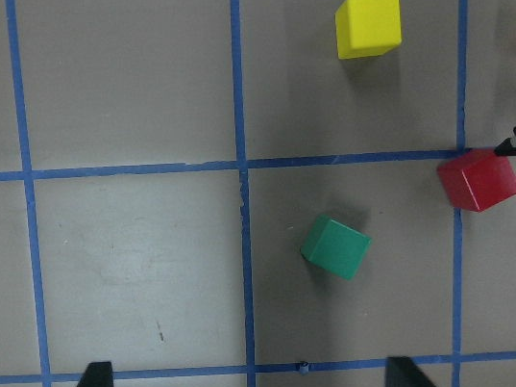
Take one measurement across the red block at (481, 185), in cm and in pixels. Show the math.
Physical span ≈ 6.2 cm
Edges: (466, 153), (491, 206)
Span in pixels = √((491 - 466)² + (206 - 153)²) = 59 px
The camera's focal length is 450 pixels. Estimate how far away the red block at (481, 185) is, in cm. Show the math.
Distance from the camera = focal length × physical span / span in pixels = 450 × 6.2 / 59 = 47.3 cm
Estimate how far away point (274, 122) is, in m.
0.486
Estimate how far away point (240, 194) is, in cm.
49.6
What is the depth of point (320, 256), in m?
0.452
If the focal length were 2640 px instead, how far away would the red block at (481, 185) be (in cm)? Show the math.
Distance from the camera = focal length × physical span / span in pixels = 2640 × 6.2 / 59 = 277.4 cm
